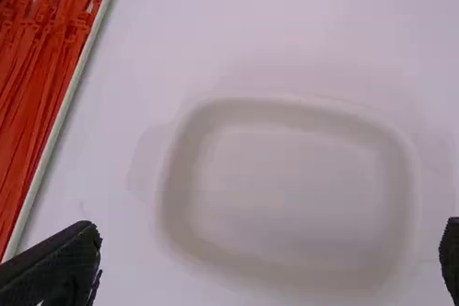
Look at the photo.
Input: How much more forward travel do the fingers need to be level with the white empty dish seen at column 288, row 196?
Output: Along the gripper's pointing direction, the white empty dish seen at column 288, row 196 lies ahead of the fingertips by 16.4 centimetres.
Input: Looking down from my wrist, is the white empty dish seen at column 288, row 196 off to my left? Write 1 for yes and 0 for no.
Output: 0
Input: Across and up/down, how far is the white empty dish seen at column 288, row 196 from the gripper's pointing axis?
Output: Aligning the claw with the white empty dish seen at column 288, row 196 in the end effector's frame takes 1.4 centimetres to the right and 12.2 centimetres down.
